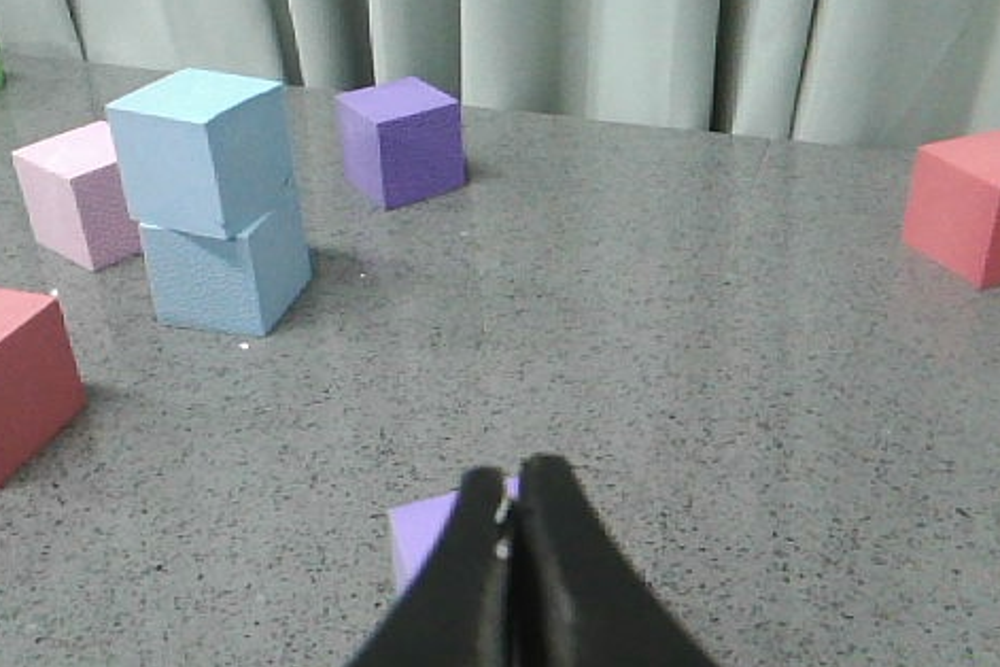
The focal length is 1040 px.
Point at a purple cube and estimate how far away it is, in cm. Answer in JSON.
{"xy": [398, 126], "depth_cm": 64.0}
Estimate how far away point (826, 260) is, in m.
0.593
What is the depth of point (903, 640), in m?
0.365
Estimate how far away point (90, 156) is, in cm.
59.5
